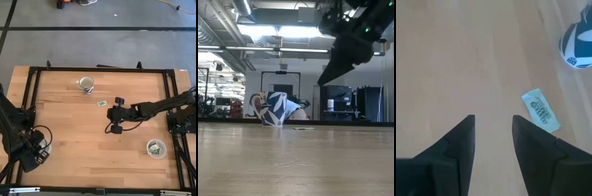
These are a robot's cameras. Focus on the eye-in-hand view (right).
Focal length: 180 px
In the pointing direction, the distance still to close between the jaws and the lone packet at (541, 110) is 0.12 m.
